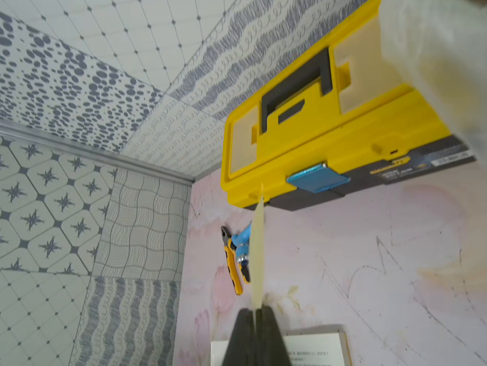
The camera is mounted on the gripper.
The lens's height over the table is 40.3 cm.
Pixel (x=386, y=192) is 0.0 cm above the table.
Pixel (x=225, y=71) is 19.4 cm above the table.
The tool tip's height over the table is 33.4 cm.
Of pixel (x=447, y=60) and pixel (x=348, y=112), pixel (x=447, y=60) is higher.
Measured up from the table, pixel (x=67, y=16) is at 45.5 cm.
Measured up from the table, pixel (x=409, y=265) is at 0.0 cm.
